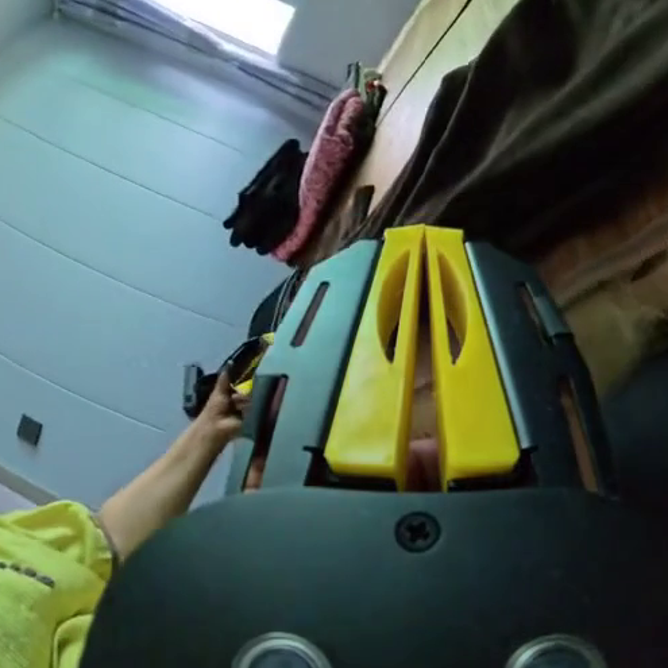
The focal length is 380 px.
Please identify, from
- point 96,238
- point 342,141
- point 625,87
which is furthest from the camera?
point 96,238

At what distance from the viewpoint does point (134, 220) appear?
235.8 centimetres

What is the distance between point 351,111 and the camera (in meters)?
1.116

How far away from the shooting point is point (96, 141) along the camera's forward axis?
2.435 metres

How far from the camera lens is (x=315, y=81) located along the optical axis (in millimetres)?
2857

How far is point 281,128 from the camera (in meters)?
3.011

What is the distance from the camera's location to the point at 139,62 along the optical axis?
2.786m

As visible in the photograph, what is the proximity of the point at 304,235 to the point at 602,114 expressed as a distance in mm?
1276

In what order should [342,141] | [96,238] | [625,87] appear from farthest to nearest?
[96,238] → [342,141] → [625,87]

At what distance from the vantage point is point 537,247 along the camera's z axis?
29.0 centimetres

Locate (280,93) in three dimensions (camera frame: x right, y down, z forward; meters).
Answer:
(-0.575, -2.056, 2.960)

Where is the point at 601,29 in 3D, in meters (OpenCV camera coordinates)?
(0.227, -0.267, 0.207)

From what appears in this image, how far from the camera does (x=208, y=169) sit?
8.768 ft

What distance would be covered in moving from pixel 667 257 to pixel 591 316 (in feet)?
0.250

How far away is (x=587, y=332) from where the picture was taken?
0.812 feet

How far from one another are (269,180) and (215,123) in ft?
6.410

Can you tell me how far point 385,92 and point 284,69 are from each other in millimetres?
2202

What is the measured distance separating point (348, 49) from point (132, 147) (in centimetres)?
185.5

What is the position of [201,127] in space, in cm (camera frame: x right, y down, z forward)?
(-115.8, -159.0, 277.8)

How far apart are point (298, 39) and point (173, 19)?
1228 millimetres

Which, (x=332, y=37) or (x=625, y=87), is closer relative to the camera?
(x=625, y=87)

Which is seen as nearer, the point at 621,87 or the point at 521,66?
the point at 621,87

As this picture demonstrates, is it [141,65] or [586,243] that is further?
[141,65]
